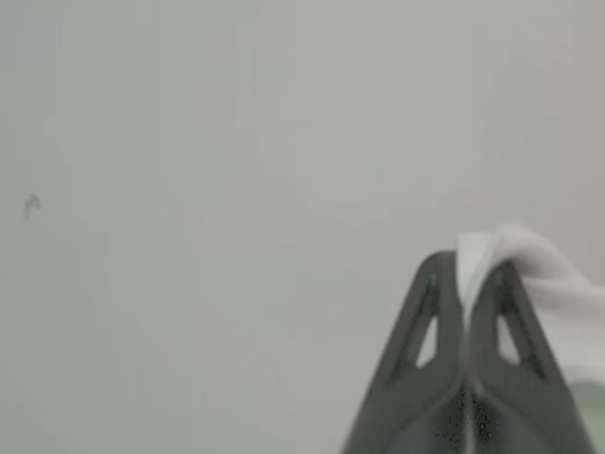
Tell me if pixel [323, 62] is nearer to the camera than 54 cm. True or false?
true
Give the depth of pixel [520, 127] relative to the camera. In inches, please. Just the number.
9.7
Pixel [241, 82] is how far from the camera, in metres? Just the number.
0.270
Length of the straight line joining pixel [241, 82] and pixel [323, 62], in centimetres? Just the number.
3.4
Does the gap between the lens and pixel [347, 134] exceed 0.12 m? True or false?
true
